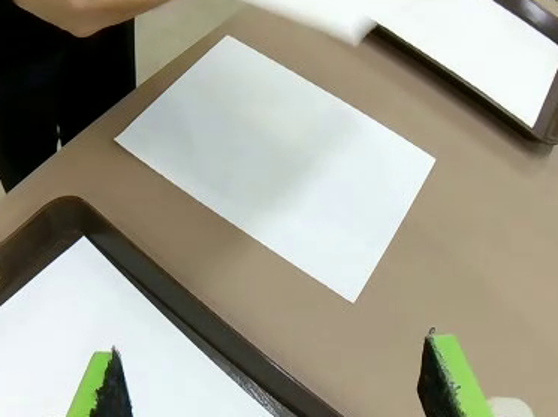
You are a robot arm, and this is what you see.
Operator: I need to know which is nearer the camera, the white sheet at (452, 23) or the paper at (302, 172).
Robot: The paper is nearer.
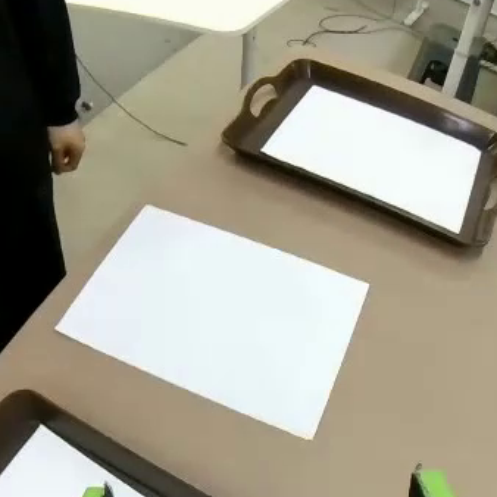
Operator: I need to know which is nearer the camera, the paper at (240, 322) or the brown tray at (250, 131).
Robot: The paper is nearer.
